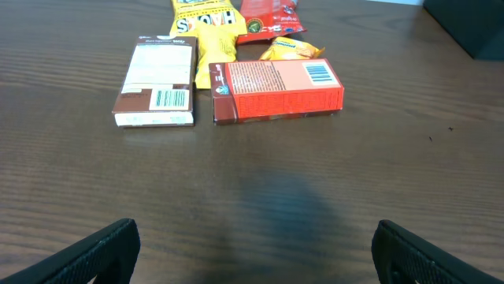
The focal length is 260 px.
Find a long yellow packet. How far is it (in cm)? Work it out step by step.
Pixel: (214, 12)
Edge pixels: (174, 18), (243, 18)
Span in the image = 243 − 174 = 69 px
True span ≈ 10.2 cm
Depth = focal length × true span ÷ span in the image = 260 × 10.2 ÷ 69 = 38.4 cm
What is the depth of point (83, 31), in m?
0.38
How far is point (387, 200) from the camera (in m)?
0.24
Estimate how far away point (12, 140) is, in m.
0.25
